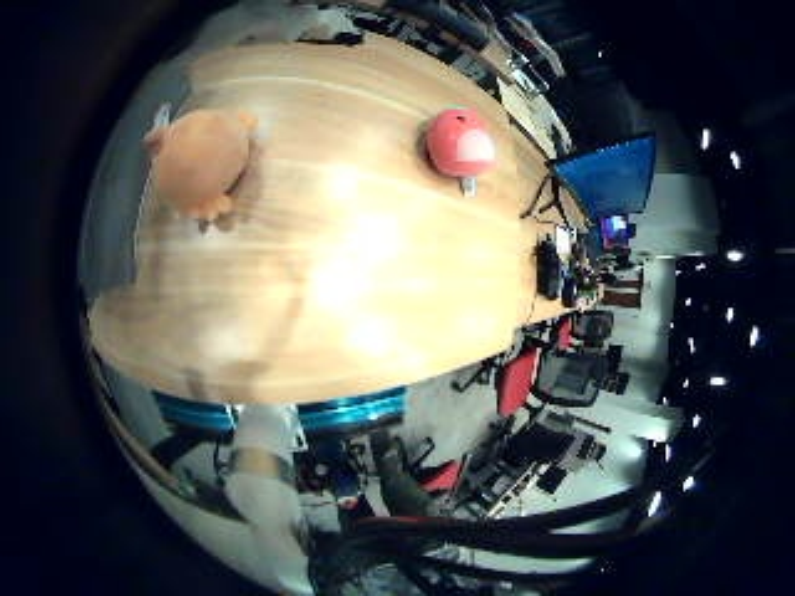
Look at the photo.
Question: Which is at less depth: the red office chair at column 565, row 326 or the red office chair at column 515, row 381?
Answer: The red office chair at column 515, row 381.

